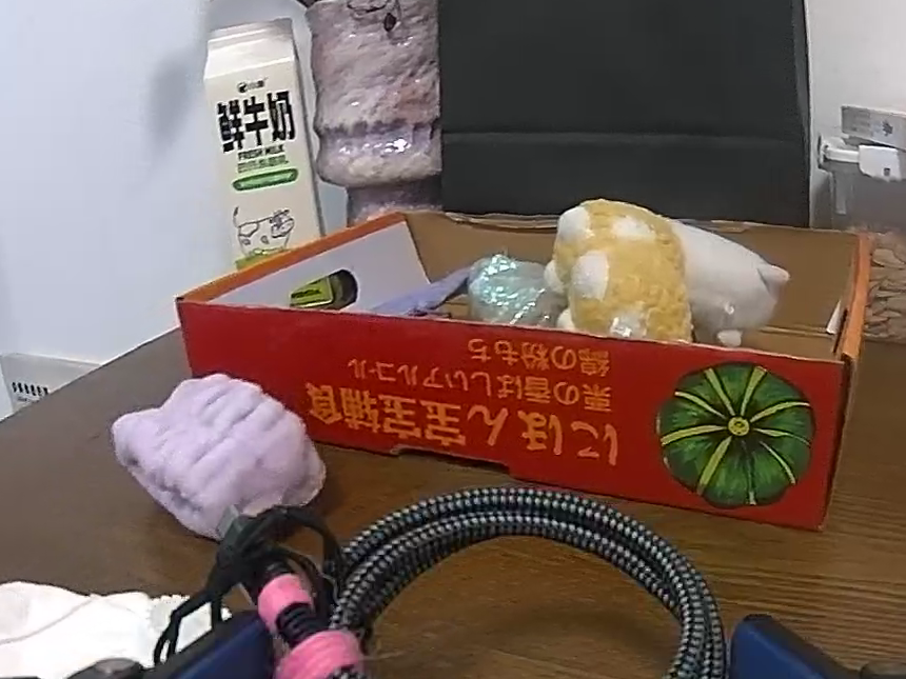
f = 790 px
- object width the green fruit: 56 mm
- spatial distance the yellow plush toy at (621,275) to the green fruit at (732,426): 82 mm
